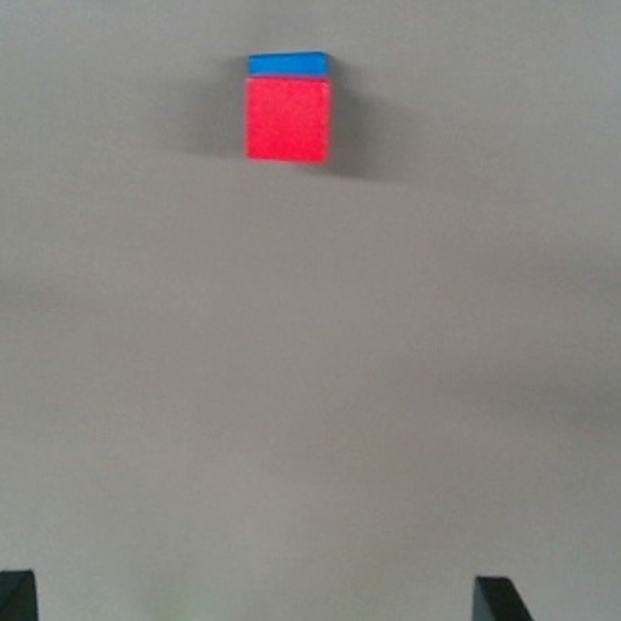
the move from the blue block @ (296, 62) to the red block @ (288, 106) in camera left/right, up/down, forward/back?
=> 4 millimeters to the left; 41 millimeters down; 42 millimeters back.
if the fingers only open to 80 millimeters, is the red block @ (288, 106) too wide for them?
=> Nope.
